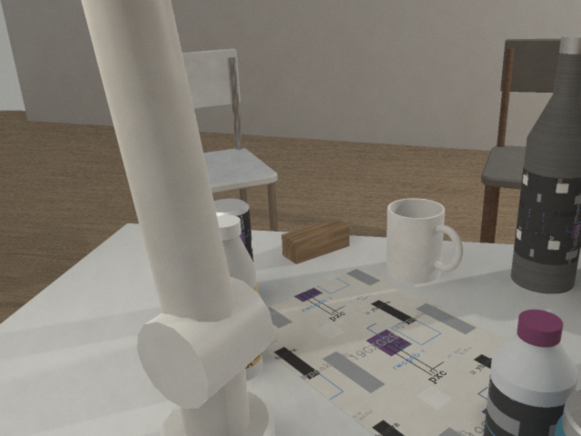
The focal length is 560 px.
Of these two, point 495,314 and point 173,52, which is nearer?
point 173,52

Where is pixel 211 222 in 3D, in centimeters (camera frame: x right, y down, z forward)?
(-5.6, 0.4, 39.4)

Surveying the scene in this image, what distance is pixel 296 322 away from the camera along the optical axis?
0.66m

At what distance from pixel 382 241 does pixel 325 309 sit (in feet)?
0.70

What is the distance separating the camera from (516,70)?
2.02 metres

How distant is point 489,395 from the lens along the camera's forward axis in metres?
0.44

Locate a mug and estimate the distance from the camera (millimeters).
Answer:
(418, 241), 709 millimeters

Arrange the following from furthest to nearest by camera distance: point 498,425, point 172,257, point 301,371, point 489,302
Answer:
point 489,302 > point 301,371 > point 498,425 > point 172,257

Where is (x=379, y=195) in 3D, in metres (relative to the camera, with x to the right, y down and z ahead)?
(0.476, -0.120, 3.016)

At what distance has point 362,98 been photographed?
3922 millimetres

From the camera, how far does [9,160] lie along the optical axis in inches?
158.39

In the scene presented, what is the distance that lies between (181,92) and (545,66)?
6.367 ft

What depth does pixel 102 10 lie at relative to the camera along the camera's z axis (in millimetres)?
338

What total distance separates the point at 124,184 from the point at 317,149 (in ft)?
4.37

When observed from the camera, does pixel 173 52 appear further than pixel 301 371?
No

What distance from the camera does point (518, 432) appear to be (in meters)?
0.42

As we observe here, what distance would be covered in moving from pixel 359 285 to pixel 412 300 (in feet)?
0.24

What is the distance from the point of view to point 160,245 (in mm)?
385
